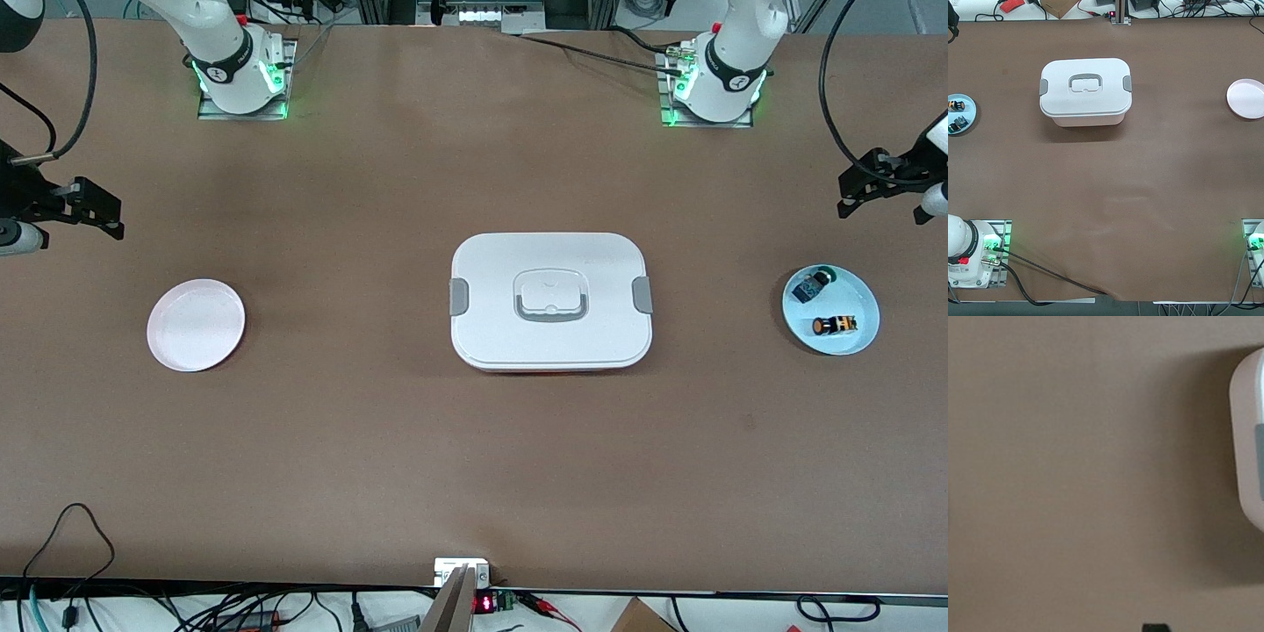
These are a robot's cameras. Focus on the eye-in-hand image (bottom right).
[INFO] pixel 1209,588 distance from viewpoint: 615 mm
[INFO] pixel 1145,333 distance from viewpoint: 568 mm
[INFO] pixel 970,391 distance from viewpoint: 548 mm
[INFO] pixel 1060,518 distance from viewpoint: 581 mm
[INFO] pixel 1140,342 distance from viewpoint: 568 mm
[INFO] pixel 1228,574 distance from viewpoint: 616 mm
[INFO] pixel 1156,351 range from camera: 572 mm
